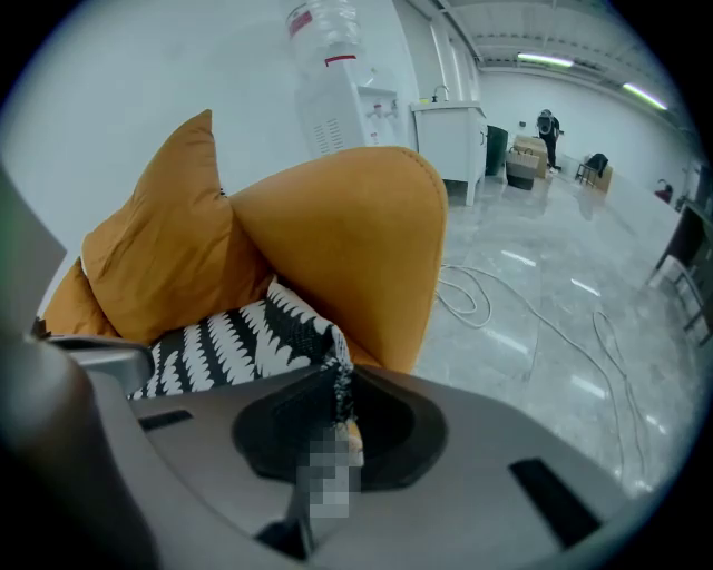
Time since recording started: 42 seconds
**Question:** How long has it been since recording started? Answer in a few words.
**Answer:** 42 seconds

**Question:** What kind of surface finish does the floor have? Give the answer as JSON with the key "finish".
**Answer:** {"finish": "shiny and reflective"}

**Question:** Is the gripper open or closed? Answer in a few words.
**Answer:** Closed, gripping patterned fabric

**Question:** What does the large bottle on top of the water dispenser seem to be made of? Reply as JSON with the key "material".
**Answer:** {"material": "clear plastic"}

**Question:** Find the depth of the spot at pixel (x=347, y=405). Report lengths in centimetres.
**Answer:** 10.1

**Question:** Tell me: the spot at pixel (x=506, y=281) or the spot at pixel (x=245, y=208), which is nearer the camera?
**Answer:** spot at pixel (x=245, y=208)

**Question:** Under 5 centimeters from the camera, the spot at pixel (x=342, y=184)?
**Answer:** Nope

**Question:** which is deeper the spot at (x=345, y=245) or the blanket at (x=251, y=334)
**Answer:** blanket

